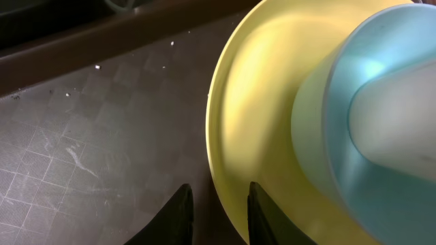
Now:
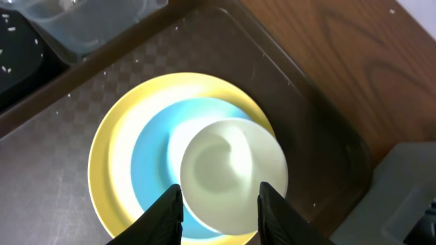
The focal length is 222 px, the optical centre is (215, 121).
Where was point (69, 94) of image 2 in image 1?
[97, 66]
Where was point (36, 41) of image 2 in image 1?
out of view
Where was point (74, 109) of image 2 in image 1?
[102, 98]
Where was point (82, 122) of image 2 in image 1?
[111, 125]
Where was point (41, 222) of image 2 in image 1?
out of view
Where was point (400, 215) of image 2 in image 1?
out of view
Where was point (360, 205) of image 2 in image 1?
out of view
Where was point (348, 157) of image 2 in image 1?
out of view
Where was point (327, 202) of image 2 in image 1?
out of view
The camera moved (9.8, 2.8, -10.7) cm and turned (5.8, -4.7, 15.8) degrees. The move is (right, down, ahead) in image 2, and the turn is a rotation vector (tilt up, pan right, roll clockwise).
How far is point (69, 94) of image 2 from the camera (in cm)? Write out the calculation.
Same point in image 1: (97, 66)
Lens distortion: small
Corrected for the turn = (97, 66) rotated by (-5.8, 4.7, -15.8) degrees = (114, 121)
Shift in x = 114 - 69 = 45 px
Pixels from centre = 114 - 215 = -101 px
Depth = (focal length * move right - pixels from centre * move ahead) / shift = (222 * 9.8 - (-101) * (-10.7)) / 45 = (2175.6 - 1080.7) / 45 = 1094.9 / 45 = 24.3 cm
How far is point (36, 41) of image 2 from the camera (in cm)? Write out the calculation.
Same point in image 1: out of view, so can't triangulate
Depth ≈ 23.7 cm
